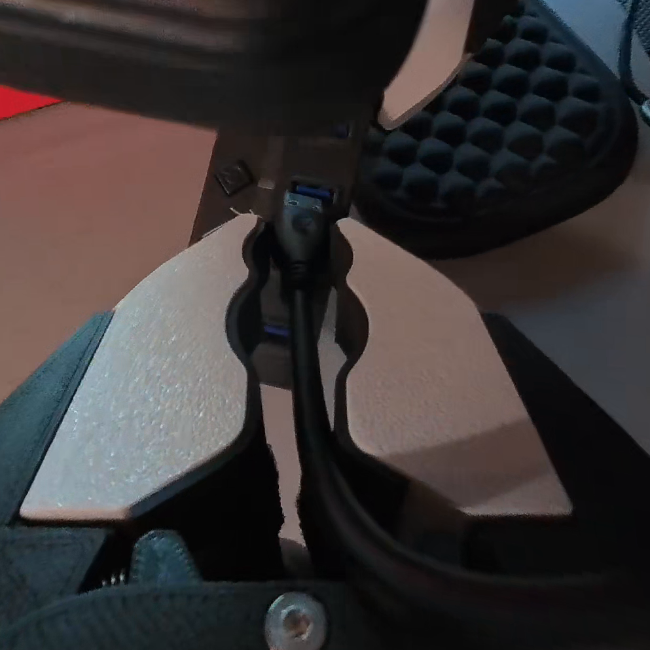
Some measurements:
distance from camera to the spot at x=648, y=330, in mm?

200 millimetres from the camera.

How far into the scene is the spot at x=273, y=552, counting from the camera, in mm?

Looks like 203 millimetres.

Camera distance of the spot at x=582, y=461, in mm?

73 millimetres, roughly.

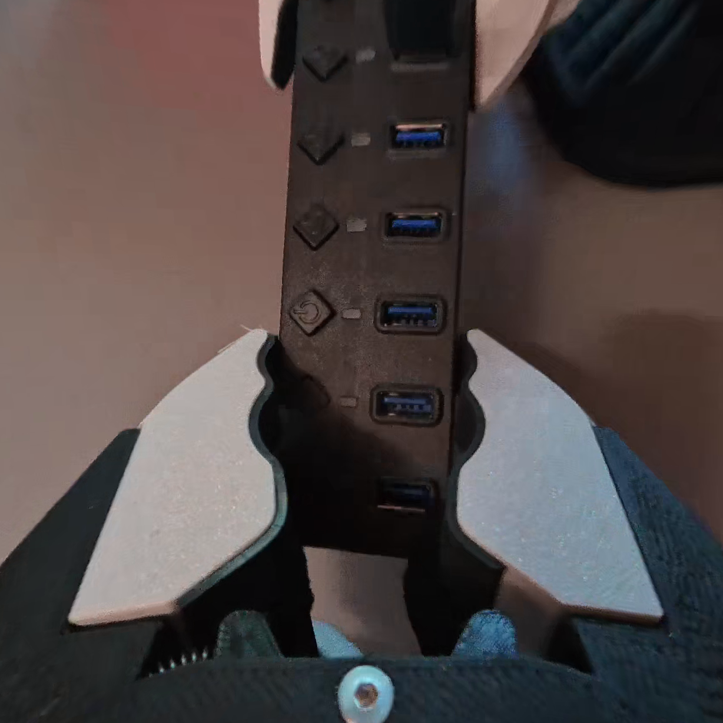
distance from camera to the spot at x=513, y=7, in mm?

123 millimetres from the camera.

How far into the scene is the spot at x=33, y=30, counting from the camera, in mm?

Looks like 275 millimetres.

Camera distance of the spot at x=155, y=7, in mm?

281 millimetres, roughly.

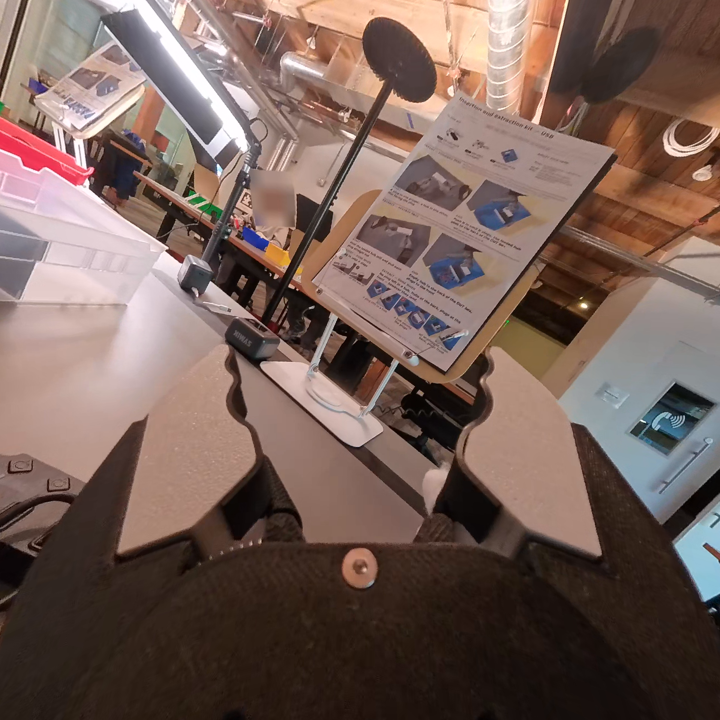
distance from camera to the spot at x=366, y=276, in mm?

509 millimetres from the camera.

How far into the scene is the spot at x=443, y=206, counting from the camera, in mm?

Looks like 504 millimetres.

Camera distance of the spot at x=422, y=446, in mm?

2139 millimetres, roughly.

